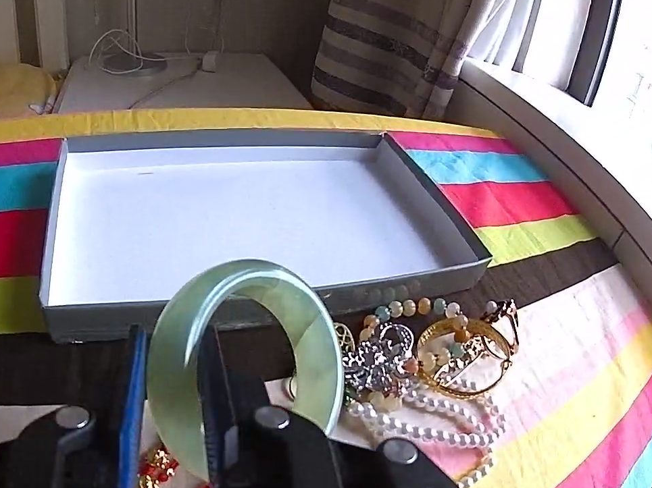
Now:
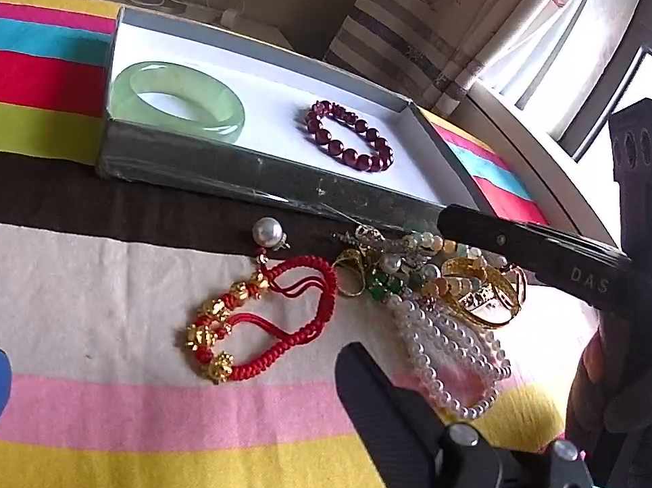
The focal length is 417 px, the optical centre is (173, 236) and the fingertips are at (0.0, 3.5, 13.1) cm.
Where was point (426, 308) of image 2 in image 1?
[397, 396]
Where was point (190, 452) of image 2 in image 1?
out of view
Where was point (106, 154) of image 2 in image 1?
[52, 331]
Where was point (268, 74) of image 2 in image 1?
[228, 156]
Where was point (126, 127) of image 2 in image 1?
[60, 309]
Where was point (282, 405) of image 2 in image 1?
out of view
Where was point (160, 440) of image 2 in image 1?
out of view
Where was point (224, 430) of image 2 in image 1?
out of view
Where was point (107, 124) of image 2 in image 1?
[43, 310]
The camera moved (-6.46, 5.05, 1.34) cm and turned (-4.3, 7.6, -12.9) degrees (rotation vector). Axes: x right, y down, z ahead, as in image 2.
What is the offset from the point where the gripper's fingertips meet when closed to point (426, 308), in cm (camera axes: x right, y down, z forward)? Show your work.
Match in image 1: (397, 396)
Lens distortion: too large to triangulate
Depth ~ 18.5 cm
Right of the camera ~ 13.2 cm
Down from the camera ~ 3.7 cm
From the fingertips = (right, down, depth) - fingertips = (13.2, 3.7, 18.5) - (0.0, 3.5, 13.1) = (13.2, 0.2, 5.4) cm
Between the fingers? no
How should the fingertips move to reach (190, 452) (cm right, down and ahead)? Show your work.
Match in image 1: out of view, so can't triangulate
Depth ~ 11.8 cm
Right of the camera ~ 0.5 cm
Down from the camera ~ 6.8 cm
From the fingertips = (right, down, depth) - fingertips = (0.5, 6.8, 11.8) - (0.0, 3.5, 13.1) = (0.5, 3.3, -1.3) cm
Between the fingers? no
